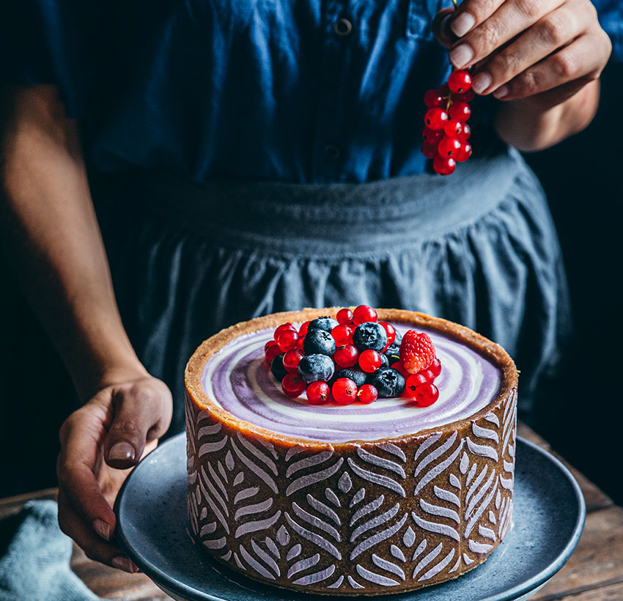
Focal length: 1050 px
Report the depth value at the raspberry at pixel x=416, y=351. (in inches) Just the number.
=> 20.6
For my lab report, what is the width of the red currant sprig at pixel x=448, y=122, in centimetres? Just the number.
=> 2.4
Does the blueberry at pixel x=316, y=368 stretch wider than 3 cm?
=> No.
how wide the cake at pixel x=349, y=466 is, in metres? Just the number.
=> 0.155
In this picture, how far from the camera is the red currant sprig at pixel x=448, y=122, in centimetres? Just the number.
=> 57.5
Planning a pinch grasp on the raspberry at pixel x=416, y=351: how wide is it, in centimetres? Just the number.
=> 1.7
